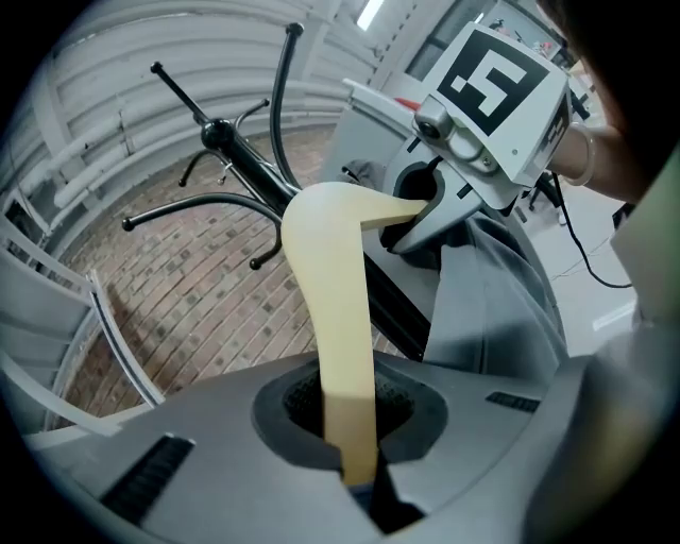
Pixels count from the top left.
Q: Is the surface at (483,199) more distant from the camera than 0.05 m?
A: Yep
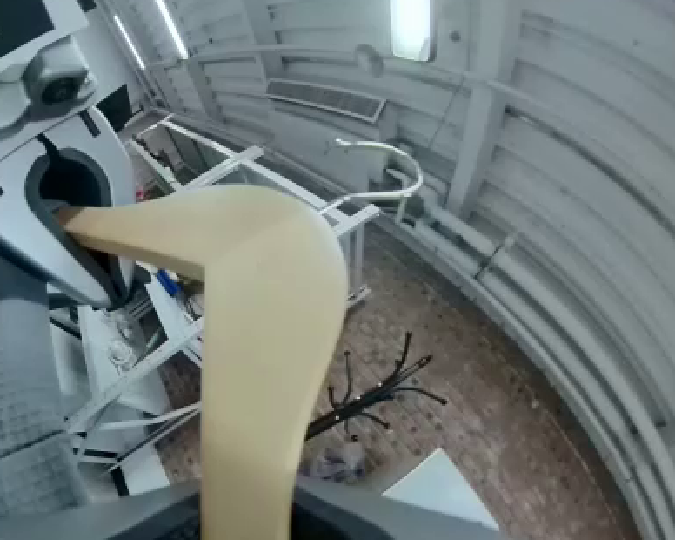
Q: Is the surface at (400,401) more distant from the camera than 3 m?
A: Nope
